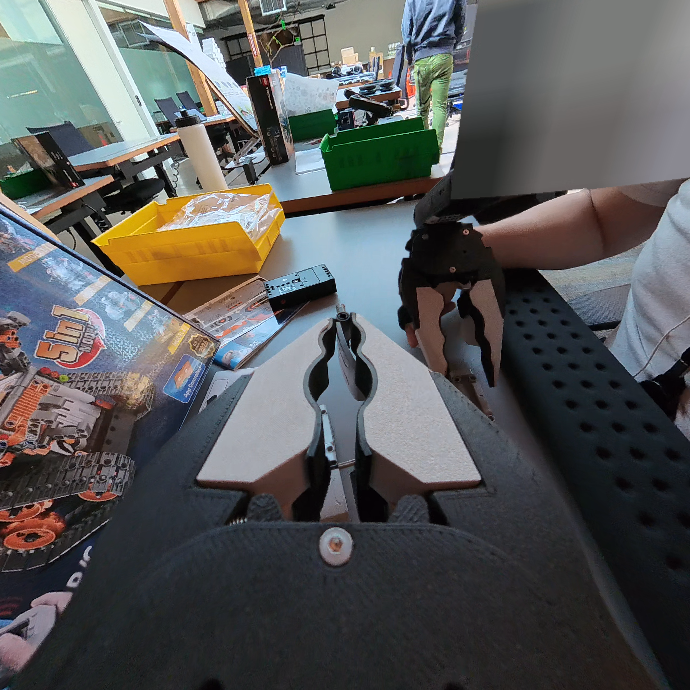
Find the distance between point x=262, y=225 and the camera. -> About 0.54 meters
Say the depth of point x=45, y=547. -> About 0.18 meters
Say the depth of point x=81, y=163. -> About 1.87 meters
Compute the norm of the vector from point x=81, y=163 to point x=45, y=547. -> About 2.62 meters
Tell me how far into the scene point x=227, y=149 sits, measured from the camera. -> About 4.78 meters
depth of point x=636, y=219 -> About 0.34 meters
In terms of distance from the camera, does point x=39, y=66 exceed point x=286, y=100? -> Yes
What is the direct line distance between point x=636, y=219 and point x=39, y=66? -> About 6.51 meters
